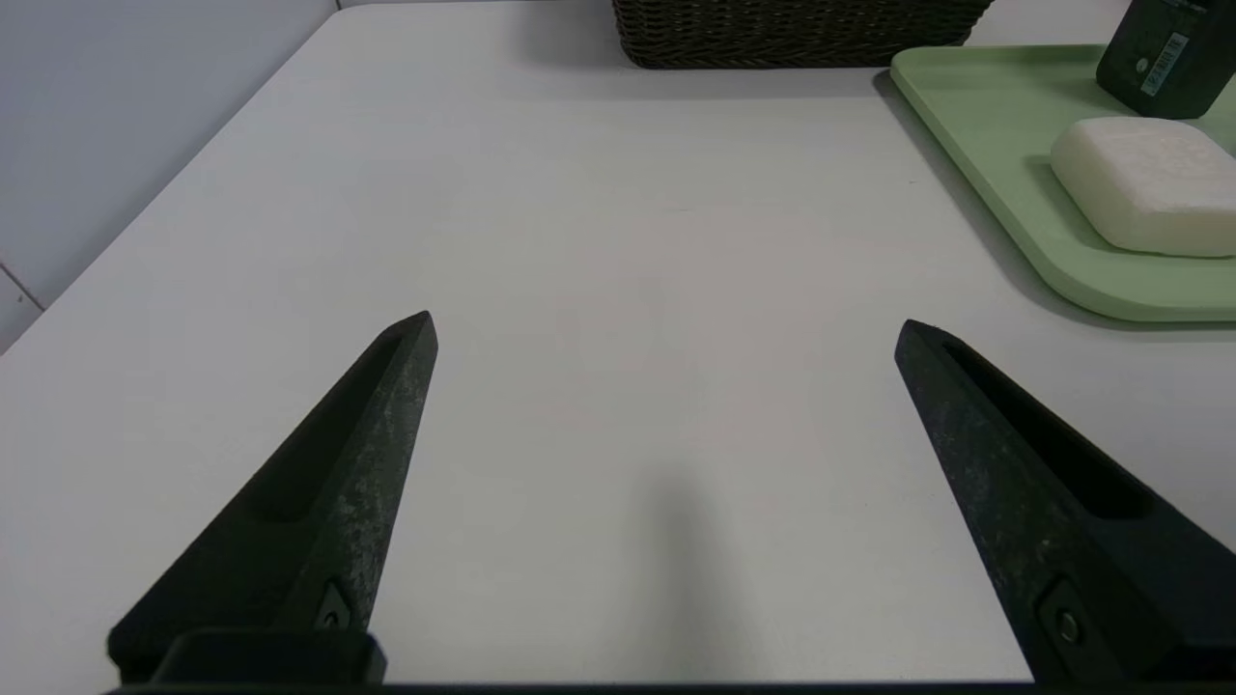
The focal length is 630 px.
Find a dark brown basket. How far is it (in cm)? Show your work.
Pixel: (680, 32)
Opposite edges: (620, 34), (969, 34)
Apparent size = 969 − 620 = 349 px
Actual size ≈ 23.4 cm
Distance = focal length × actual size / apparent size = 630 × 23.4 / 349 = 42.2 cm
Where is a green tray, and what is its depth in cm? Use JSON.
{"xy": [997, 97], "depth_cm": 38.5}
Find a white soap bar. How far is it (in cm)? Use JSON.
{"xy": [1143, 170], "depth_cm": 27.0}
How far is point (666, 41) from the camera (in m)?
0.414
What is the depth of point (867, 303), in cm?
25.5
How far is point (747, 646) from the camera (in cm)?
16.2
